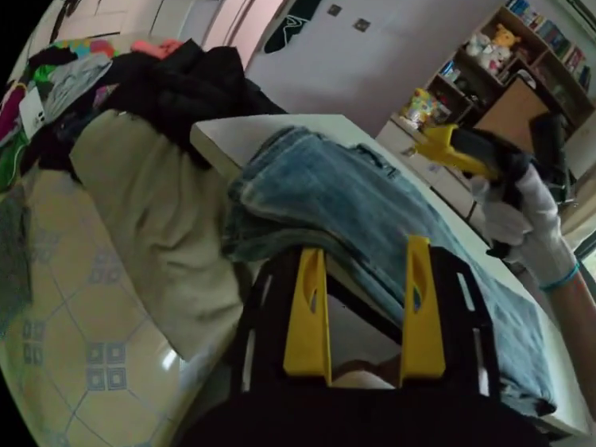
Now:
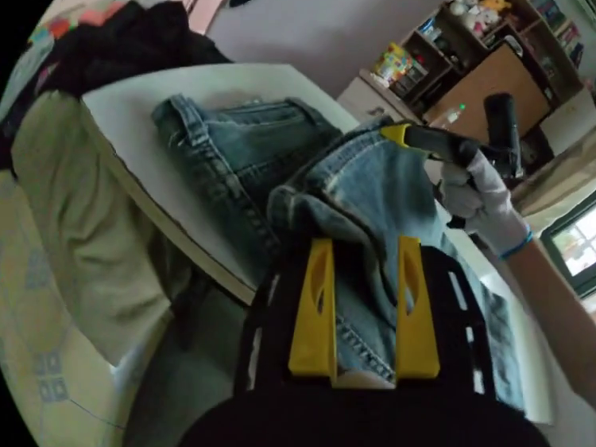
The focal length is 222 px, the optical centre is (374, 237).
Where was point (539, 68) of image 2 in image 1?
[552, 98]
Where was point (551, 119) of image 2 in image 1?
[569, 145]
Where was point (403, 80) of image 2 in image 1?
[429, 121]
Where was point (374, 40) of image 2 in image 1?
[401, 86]
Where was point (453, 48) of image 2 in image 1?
[472, 87]
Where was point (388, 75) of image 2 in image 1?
[416, 118]
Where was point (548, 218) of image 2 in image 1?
[575, 241]
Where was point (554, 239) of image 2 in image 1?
[583, 262]
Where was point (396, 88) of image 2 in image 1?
[424, 129]
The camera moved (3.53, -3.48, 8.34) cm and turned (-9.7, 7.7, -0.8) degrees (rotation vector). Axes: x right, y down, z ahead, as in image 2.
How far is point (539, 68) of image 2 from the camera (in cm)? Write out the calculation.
Same point in image 1: (552, 98)
Lens distortion: too large to triangulate
Depth by eye ≈ 92.7 cm
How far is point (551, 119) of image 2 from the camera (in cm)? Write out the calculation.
Same point in image 1: (569, 145)
Lens distortion: too large to triangulate
Depth by eye ≈ 105.0 cm
